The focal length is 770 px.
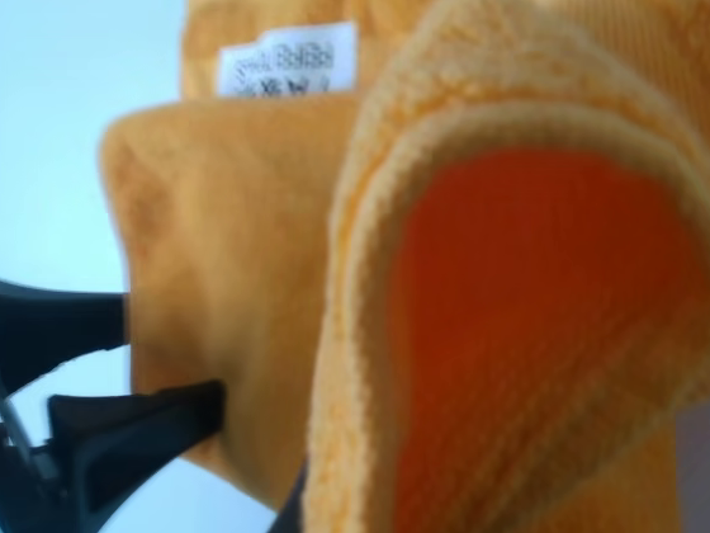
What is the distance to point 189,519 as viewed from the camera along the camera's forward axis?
1.187 ft

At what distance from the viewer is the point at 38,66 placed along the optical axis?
16.99 inches

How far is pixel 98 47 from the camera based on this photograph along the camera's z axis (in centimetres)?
38.1

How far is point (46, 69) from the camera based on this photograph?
16.74 inches

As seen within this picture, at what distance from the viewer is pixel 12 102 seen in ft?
1.514

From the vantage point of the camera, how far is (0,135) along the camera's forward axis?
47.9cm
